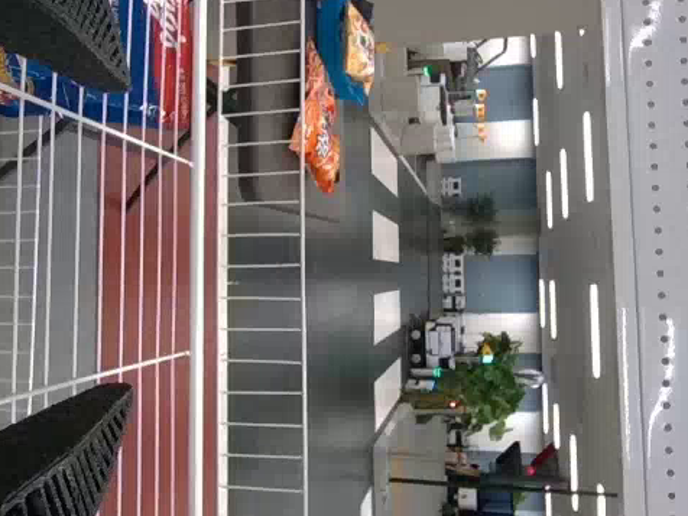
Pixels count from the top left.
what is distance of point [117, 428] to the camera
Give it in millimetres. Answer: Point [117, 428] appears at a camera distance of 139 millimeters.
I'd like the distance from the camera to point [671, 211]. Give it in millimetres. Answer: Point [671, 211] appears at a camera distance of 406 millimeters.
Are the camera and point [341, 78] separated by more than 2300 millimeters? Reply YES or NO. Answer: NO
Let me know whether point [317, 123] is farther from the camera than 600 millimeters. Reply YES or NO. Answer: YES
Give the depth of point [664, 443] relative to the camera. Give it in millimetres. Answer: The z-distance from the camera to point [664, 443] is 400 millimeters.
